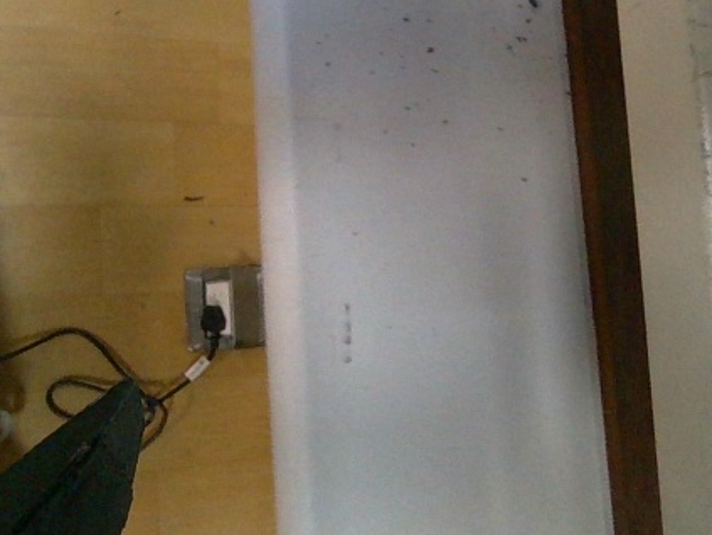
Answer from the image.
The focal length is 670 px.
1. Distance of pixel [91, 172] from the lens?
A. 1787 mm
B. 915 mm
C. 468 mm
B. 915 mm
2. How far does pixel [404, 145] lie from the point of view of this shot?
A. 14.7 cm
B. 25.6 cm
B. 25.6 cm
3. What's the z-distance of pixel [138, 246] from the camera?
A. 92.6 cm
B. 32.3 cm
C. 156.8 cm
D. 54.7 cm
A. 92.6 cm
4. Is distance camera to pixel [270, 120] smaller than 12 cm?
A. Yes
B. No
B. No
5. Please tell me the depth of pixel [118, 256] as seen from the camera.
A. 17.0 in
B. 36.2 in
B. 36.2 in
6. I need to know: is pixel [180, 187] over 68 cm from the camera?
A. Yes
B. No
A. Yes
